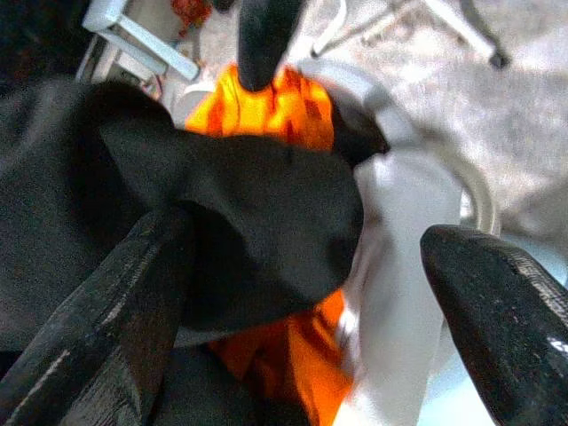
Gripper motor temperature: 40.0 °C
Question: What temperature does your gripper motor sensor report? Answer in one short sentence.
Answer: My gripper motor sensor reports 40.0 °C.

Question: what depth is the point at <327, 368> at
In millimetres, please. Format: JSON
Answer: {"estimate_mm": 164}

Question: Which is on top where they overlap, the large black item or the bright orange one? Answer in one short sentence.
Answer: The black item is on top of the orange one.

Question: How far back from the lens is the black garment at pixel <248, 213>, in millimetres? Format: JSON
Answer: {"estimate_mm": 111}

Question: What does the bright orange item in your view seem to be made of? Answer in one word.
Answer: Fabric

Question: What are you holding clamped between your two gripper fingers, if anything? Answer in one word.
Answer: Nothing

Question: Camera distance of the point at <285, 264>, in millimetres? Format: JSON
Answer: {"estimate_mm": 116}

